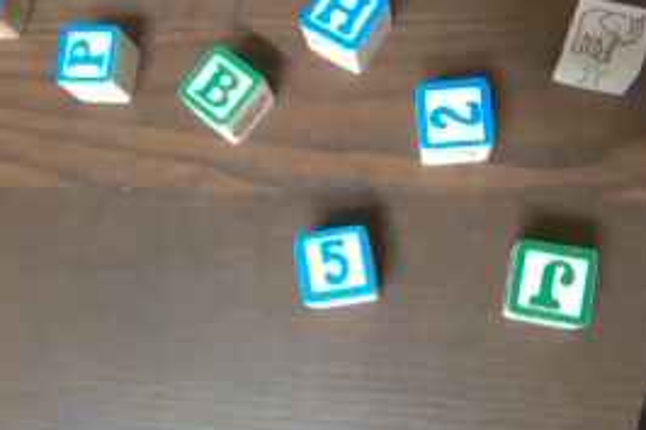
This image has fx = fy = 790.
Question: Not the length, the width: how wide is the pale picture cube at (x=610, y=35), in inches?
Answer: 1.2 inches

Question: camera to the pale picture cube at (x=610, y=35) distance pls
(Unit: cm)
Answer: 32.1 centimeters

